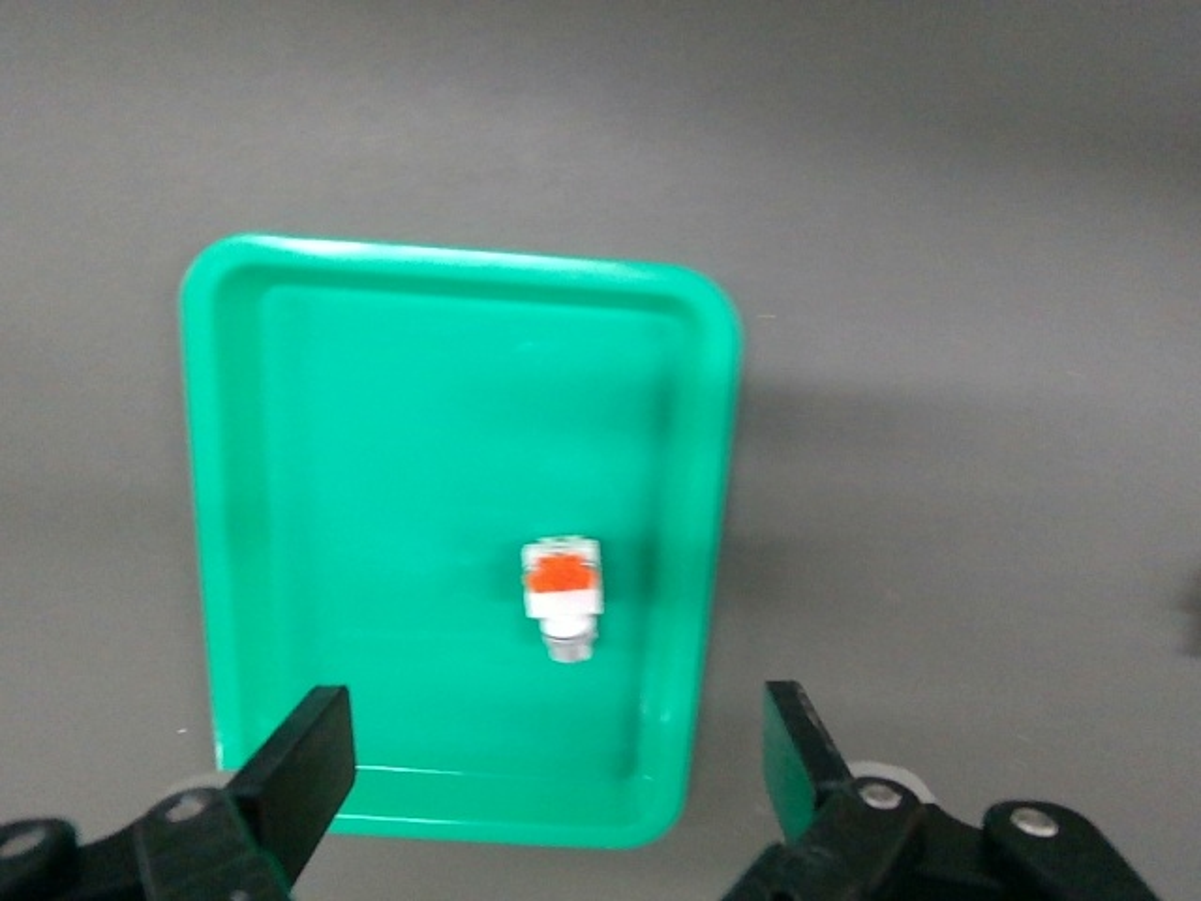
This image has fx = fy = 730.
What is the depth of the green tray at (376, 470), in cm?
37.6
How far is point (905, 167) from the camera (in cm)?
35.2
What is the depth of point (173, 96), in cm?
34.1
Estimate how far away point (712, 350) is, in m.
0.349
